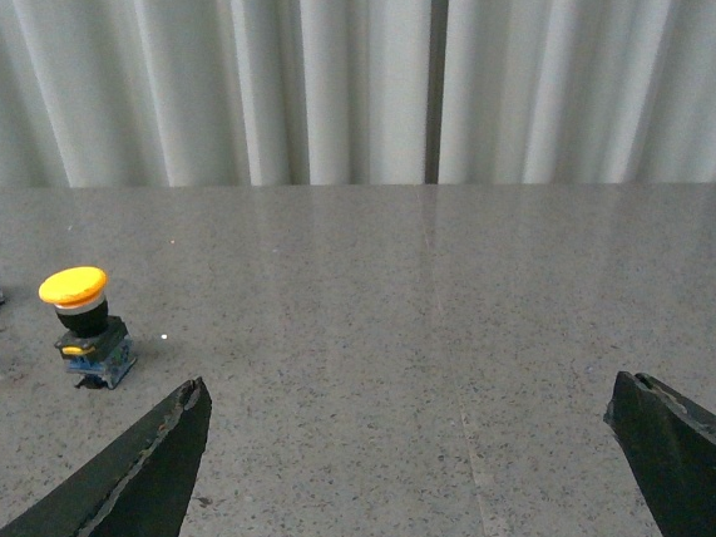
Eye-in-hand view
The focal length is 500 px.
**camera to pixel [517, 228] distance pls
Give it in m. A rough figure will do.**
0.56 meters

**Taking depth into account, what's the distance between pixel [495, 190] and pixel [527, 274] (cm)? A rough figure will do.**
22 centimeters

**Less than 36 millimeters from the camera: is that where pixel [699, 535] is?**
no

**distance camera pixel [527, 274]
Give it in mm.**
468 millimeters

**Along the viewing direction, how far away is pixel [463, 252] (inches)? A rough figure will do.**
20 inches

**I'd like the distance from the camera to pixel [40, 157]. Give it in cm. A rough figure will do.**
71 centimeters

